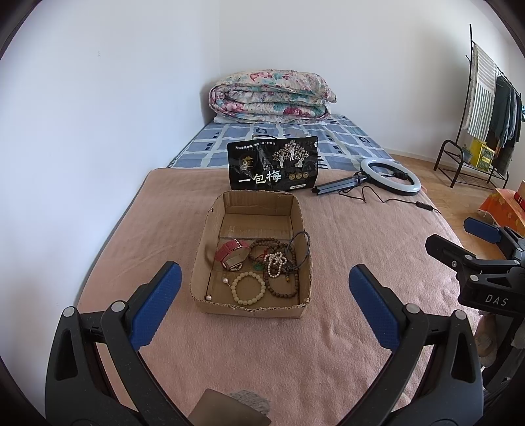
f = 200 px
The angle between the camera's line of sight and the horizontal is 41 deg.
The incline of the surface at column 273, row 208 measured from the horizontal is 82 deg.
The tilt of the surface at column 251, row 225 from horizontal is 4 deg.
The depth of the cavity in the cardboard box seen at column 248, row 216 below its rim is 6.0 centimetres.
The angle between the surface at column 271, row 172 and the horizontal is 75 deg.
